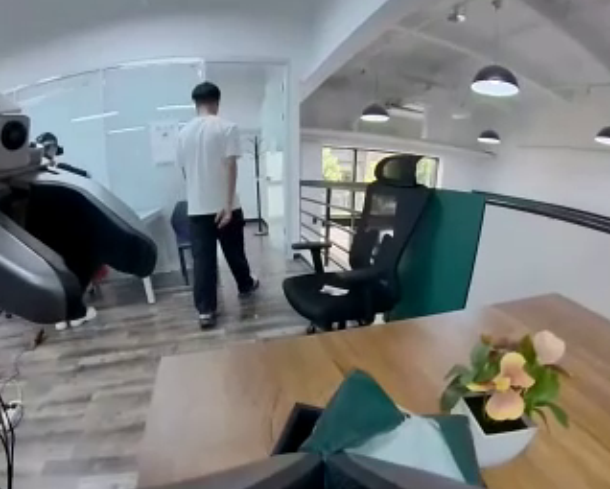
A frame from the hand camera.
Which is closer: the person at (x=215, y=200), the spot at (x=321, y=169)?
the person at (x=215, y=200)
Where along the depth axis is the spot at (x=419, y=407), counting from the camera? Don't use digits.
thirty-one centimetres
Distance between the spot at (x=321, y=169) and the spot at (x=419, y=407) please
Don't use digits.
five hundred seventy-two centimetres
